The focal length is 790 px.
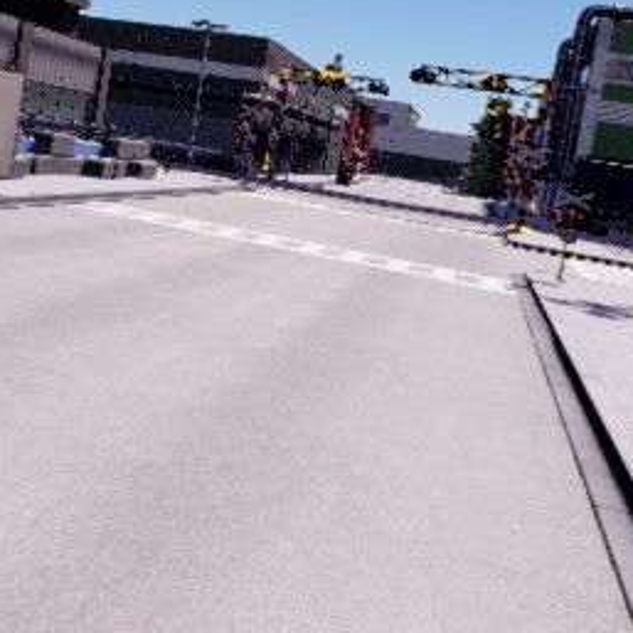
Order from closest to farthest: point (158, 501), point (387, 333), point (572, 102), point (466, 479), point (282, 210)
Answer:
1. point (158, 501)
2. point (466, 479)
3. point (387, 333)
4. point (282, 210)
5. point (572, 102)

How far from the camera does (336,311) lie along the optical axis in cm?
1628

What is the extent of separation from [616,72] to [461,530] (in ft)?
179

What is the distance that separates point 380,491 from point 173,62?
2294 inches

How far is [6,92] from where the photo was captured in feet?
57.4

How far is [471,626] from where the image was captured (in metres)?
6.22

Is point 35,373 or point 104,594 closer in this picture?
point 104,594

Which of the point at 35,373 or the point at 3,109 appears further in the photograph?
the point at 3,109

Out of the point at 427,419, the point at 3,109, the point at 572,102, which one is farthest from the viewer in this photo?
the point at 572,102

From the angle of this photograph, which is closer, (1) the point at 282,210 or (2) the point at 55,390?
(2) the point at 55,390

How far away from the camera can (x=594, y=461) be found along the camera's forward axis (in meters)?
10.1

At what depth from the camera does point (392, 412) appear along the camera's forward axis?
10617 millimetres

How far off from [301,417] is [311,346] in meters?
3.50

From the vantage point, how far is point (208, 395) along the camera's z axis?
984 centimetres

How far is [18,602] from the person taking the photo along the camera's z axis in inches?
208

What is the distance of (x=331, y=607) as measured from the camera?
605cm

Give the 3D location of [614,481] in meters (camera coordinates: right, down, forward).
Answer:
(3.22, 1.70, 9.55)

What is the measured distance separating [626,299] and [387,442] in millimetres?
17207

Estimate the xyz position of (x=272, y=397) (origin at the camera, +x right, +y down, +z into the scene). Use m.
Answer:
(-0.60, 0.95, 10.24)

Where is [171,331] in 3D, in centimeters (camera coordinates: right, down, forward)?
(-231, 17, 1240)

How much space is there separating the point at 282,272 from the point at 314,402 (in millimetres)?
9781

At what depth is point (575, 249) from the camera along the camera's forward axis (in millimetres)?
40785

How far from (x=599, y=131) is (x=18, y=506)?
5598 cm
